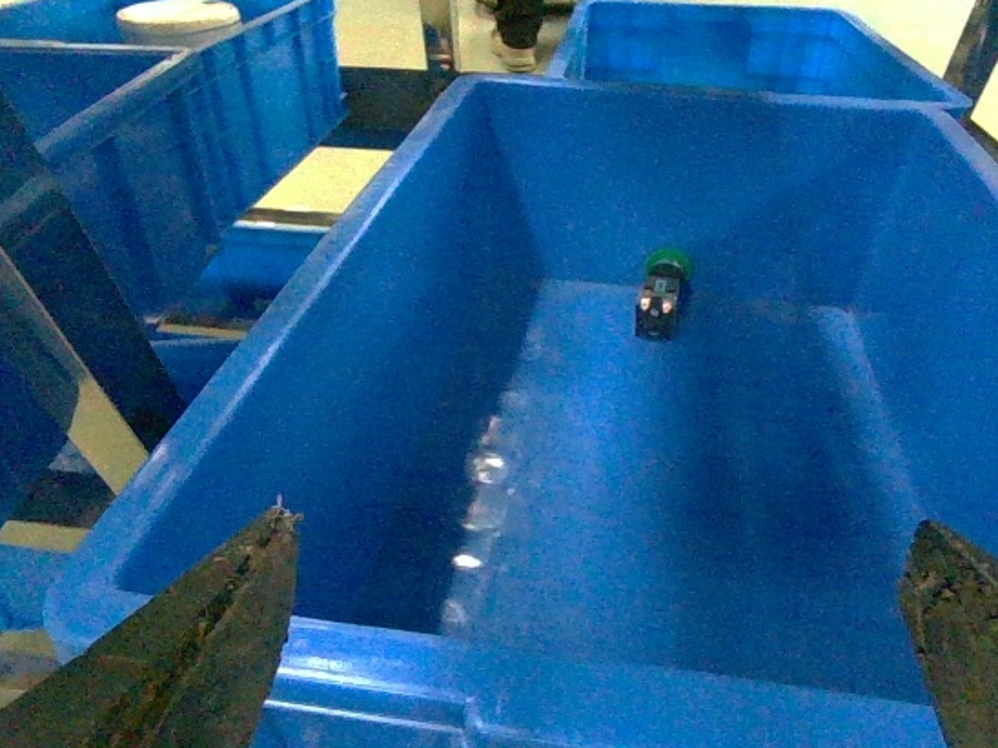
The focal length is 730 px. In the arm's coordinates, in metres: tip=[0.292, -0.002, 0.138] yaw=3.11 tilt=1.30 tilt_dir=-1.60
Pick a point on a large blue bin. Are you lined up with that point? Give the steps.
Large blue bin: at (700, 721)
Going straight down, the gripper lands at: (573, 737)
Error right in the image ≈ 0.029 m
Error up in the image ≈ 0.004 m
Image right, in the arm's axes = (cos(yaw), sin(yaw)) = (cos(3.11), sin(3.11)) = (-1.000, 0.032)
Image up, in the arm's axes = (-sin(yaw), cos(yaw)) = (-0.032, -1.000)
Move = error right · image right + error up · image up = 0.029 · (-1.000, 0.032) + 0.004 · (-0.032, -1.000) = (-0.029, -0.003) m
New position = tip + move = (0.292, -0.002) + (-0.029, -0.003) = (0.263, -0.005) m
Length of the move = √((-0.029)² + (-0.003)²) = 0.029 m
Lined up (within 0.02 m)? 0.029 ≥ 0.02, so no
